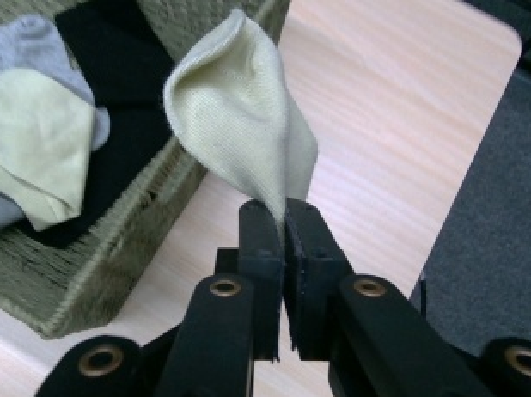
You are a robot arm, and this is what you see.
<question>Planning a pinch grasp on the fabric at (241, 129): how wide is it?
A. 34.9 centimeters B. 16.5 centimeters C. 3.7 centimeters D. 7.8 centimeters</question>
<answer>C</answer>
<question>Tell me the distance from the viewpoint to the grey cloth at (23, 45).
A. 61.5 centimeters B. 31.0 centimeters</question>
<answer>B</answer>
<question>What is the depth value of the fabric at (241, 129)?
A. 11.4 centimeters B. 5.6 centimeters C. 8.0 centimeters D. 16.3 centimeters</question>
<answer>A</answer>
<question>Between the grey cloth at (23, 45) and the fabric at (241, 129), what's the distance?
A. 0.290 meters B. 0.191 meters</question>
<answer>A</answer>
